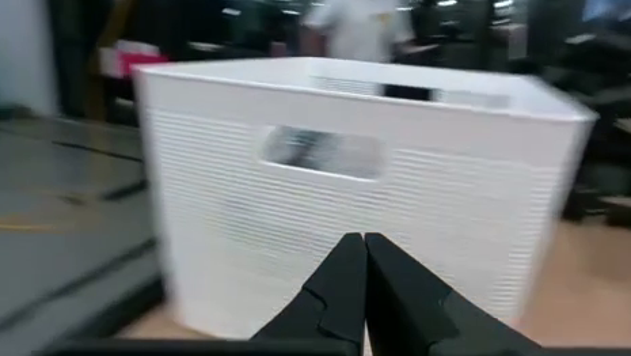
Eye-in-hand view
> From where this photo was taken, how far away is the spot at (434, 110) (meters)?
0.212 meters.
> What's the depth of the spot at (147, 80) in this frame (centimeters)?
26.5 centimeters.
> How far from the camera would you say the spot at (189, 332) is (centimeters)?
34.3 centimeters.
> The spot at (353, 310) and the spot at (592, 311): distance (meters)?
0.452 meters.
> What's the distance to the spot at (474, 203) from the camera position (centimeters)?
22.2 centimeters.
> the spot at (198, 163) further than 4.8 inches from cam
Yes.
